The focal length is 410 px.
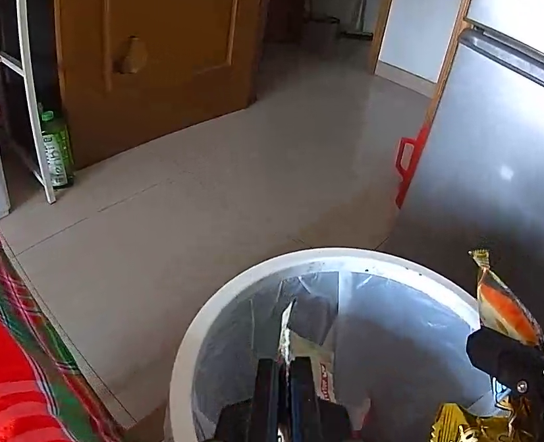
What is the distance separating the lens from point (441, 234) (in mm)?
662

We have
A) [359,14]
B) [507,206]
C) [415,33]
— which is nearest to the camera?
[507,206]

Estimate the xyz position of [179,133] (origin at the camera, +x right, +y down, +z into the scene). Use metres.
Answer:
(-0.331, -0.318, 1.412)

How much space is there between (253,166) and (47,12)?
807mm

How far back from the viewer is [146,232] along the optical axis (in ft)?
3.29

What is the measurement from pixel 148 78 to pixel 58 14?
38.7 centimetres

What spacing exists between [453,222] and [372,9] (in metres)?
3.21

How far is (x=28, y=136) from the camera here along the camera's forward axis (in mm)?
1018

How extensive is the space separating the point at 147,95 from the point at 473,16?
3.343 ft

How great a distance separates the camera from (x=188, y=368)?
0.701 feet

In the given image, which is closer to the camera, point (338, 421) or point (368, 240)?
point (338, 421)

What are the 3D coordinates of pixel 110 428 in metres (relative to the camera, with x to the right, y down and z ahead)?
(-0.107, 0.132, 0.224)

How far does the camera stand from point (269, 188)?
1.22 meters

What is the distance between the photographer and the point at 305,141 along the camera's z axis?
4.895 ft

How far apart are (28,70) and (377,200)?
106.6cm

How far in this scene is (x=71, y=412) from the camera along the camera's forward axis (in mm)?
180

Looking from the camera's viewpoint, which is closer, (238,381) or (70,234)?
(238,381)

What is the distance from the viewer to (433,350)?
304 mm

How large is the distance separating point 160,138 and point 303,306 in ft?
3.89

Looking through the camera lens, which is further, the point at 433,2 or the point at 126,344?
the point at 433,2

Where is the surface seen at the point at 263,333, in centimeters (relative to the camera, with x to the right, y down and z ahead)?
(-0.7, 8.7, 30.6)

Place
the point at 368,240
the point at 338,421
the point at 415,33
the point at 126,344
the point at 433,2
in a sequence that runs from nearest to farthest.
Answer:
the point at 338,421 < the point at 126,344 < the point at 368,240 < the point at 433,2 < the point at 415,33

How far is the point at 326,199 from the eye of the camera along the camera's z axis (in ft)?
4.02
